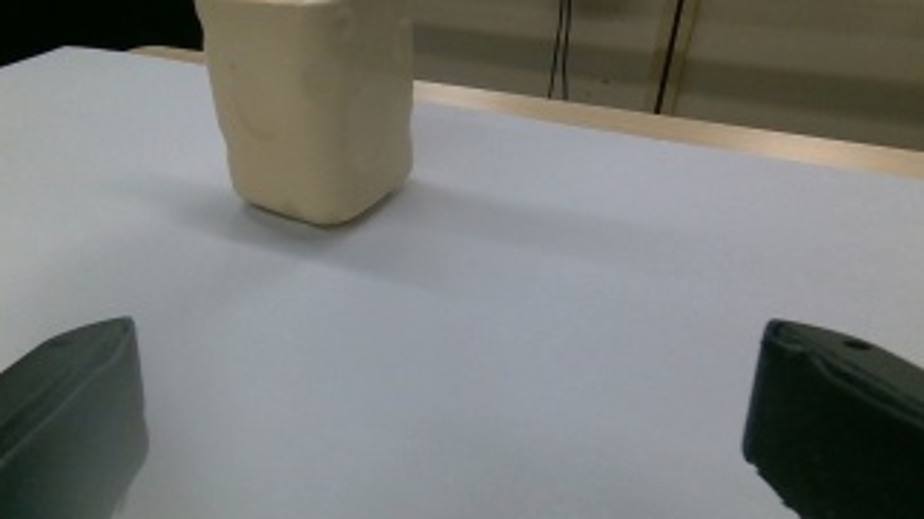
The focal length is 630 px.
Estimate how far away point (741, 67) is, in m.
1.289
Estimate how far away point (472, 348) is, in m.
0.238
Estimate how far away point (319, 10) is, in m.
0.249
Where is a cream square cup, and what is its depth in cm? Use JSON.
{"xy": [308, 47], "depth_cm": 25.6}
